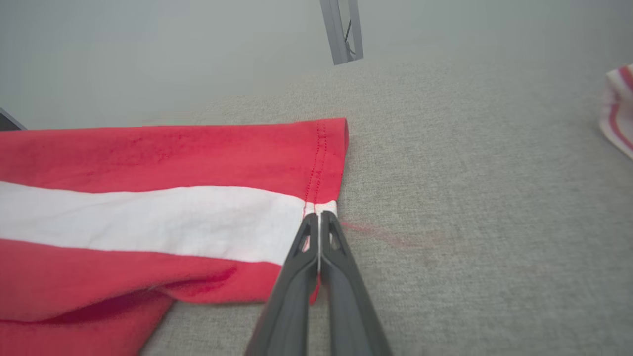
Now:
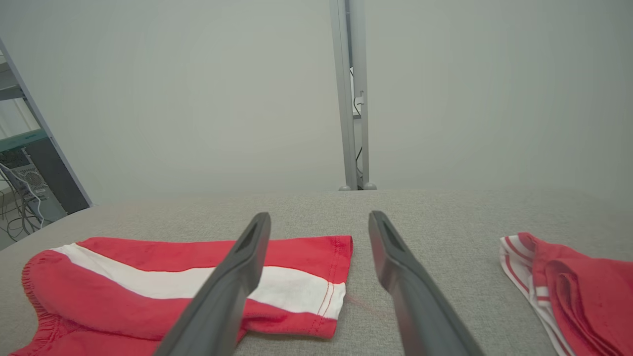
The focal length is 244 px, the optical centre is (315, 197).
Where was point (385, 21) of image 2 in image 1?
out of view
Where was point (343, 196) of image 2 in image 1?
[326, 71]
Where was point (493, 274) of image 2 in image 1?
[584, 142]
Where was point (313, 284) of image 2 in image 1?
[278, 209]
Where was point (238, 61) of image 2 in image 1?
out of view
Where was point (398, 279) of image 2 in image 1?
on the gripper
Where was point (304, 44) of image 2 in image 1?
out of view
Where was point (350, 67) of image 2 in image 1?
out of view
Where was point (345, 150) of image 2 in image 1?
[325, 14]
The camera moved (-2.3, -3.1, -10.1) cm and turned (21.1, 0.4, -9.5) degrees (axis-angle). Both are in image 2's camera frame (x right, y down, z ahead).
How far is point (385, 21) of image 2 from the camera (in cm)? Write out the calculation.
In image 1: out of view, so can't triangulate
Depth by eye ≈ 54.5 cm
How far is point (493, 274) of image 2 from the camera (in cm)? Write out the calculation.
In image 1: (584, 142)
Lens distortion: too large to triangulate
Depth by eye ≈ 22.4 cm
